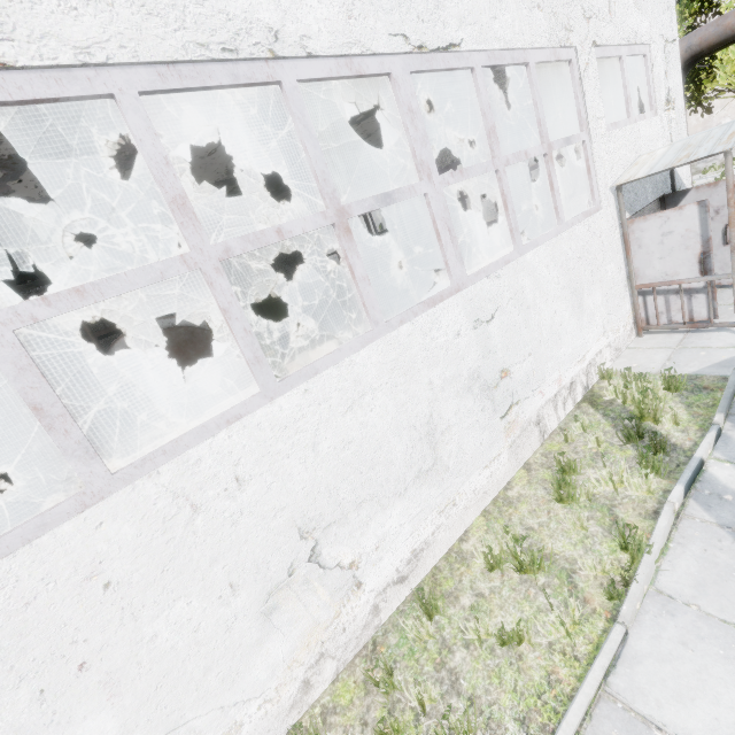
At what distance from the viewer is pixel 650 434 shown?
459cm

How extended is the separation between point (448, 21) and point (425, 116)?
1061 cm

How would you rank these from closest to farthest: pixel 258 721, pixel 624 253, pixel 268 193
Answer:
pixel 258 721 → pixel 624 253 → pixel 268 193

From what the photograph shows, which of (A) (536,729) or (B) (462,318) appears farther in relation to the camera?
(B) (462,318)

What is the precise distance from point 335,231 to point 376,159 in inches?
587

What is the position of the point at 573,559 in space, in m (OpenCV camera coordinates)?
(2.10, 1.96, 3.74)

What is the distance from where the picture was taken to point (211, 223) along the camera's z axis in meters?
16.7

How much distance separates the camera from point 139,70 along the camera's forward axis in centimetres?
248

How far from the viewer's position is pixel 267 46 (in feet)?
9.63

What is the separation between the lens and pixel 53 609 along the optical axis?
90.1 inches

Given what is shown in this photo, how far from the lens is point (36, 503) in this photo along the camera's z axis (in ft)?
37.6

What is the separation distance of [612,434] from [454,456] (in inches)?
99.8

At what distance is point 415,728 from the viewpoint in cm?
295

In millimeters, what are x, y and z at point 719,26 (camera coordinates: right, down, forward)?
(7894, -7637, 8242)

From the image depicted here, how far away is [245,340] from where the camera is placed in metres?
2.96

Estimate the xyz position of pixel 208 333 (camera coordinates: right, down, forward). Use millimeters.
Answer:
(-3838, -817, 8867)

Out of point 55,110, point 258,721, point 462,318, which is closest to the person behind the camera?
point 258,721

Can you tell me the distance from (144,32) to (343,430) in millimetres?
3272

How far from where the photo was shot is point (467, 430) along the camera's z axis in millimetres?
4547

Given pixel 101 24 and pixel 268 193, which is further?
pixel 268 193

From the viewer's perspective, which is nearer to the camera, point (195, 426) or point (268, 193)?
point (195, 426)

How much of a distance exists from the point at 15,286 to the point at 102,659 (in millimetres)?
17473

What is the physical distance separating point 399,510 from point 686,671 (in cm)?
243
